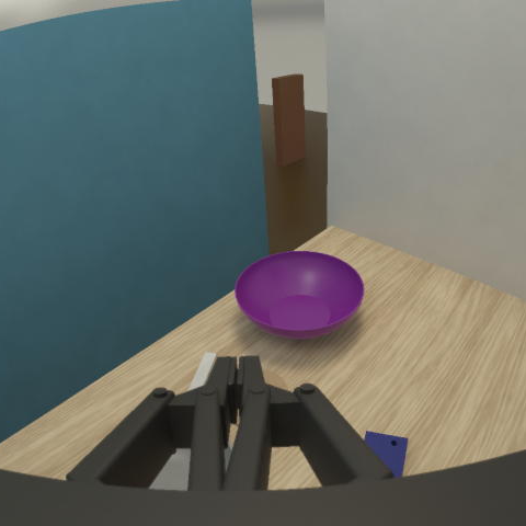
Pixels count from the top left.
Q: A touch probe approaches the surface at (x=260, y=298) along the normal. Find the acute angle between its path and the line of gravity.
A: ~39°
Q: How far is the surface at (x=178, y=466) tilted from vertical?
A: ~88°
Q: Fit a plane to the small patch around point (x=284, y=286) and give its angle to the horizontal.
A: ~37°
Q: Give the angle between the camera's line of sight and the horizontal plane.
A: ~34°
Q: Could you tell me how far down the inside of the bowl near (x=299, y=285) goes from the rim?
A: ~2 inches
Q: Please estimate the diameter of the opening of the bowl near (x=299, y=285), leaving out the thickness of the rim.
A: ~7 inches
